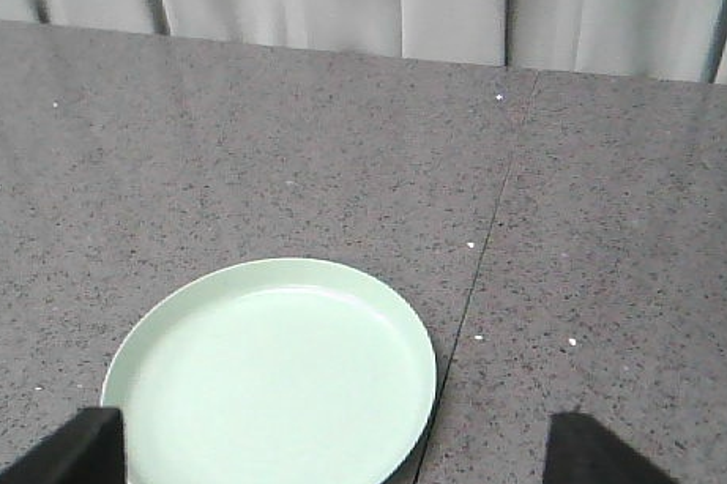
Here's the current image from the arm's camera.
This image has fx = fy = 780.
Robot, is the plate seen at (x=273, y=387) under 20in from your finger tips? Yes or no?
yes
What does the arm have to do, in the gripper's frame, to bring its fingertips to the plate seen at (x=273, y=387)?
left by 1.4in, then down by 6.2in, then forward by 11.8in
